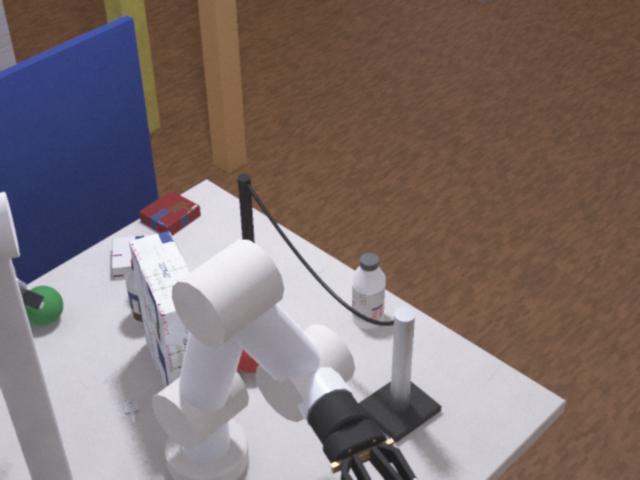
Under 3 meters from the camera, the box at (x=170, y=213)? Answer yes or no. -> Yes
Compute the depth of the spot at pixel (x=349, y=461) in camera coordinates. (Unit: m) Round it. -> 1.3 meters
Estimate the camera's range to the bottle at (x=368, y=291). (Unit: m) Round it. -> 1.7 meters
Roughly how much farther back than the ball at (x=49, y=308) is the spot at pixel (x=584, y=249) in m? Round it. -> 1.1 meters
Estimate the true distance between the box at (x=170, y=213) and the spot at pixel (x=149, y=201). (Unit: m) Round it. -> 0.3 meters
